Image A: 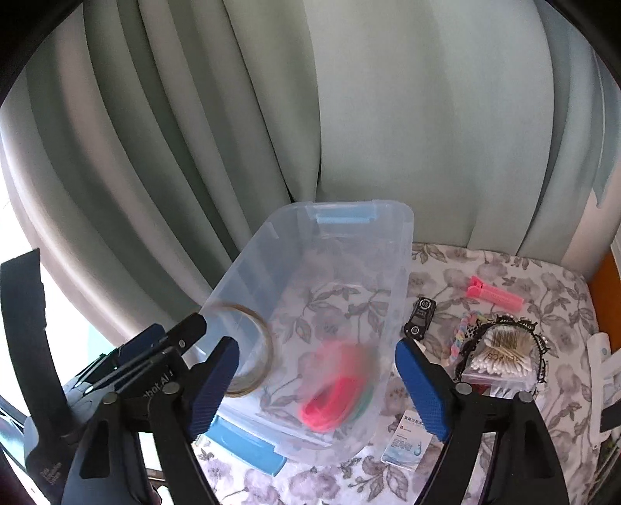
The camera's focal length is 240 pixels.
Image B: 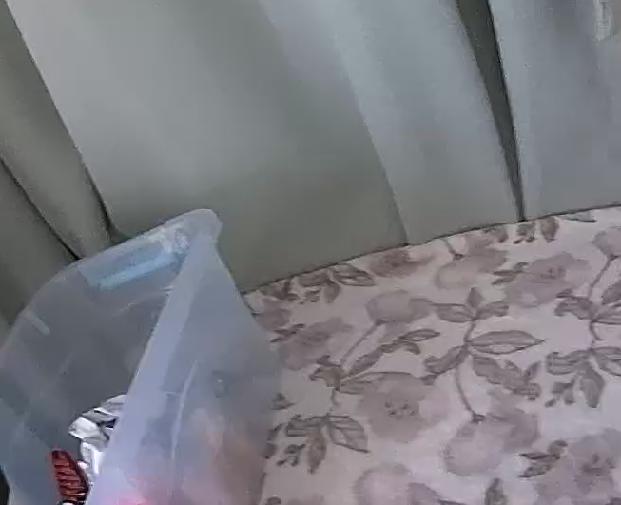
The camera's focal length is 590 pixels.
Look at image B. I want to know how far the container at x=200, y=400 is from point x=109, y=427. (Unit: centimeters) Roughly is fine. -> 7 centimetres
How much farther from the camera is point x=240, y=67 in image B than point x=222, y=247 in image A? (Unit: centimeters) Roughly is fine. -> 10 centimetres
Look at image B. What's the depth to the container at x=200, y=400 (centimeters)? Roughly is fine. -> 37 centimetres
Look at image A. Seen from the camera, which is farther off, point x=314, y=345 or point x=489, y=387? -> point x=314, y=345
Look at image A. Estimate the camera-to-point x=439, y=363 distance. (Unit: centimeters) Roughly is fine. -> 28 centimetres
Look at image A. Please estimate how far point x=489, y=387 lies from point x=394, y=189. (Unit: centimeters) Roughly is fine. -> 32 centimetres
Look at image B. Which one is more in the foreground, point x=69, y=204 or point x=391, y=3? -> point x=391, y=3
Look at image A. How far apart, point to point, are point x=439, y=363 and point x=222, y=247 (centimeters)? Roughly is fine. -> 37 centimetres
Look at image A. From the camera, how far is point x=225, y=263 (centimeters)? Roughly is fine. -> 37 centimetres
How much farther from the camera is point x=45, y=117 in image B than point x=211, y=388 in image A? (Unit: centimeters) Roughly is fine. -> 42 centimetres
